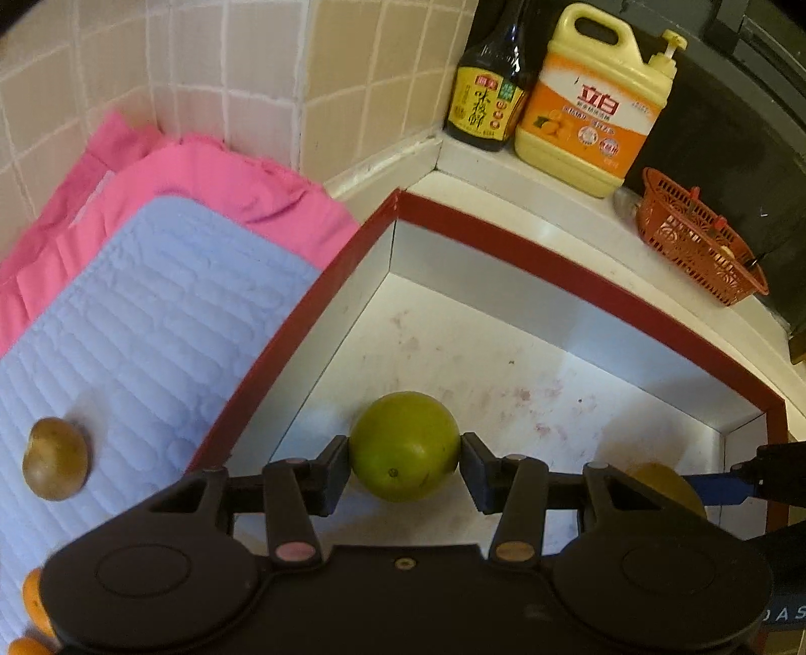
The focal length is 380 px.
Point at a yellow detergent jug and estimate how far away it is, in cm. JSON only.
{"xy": [599, 101], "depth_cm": 29.9}
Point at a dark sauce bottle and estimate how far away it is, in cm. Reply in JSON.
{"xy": [488, 90], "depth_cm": 33.4}
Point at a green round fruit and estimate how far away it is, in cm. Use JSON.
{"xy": [403, 446], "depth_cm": 13.0}
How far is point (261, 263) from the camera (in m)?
0.229
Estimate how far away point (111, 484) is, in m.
0.145
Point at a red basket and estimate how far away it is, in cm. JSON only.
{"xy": [700, 242], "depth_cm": 31.1}
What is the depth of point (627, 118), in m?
0.299
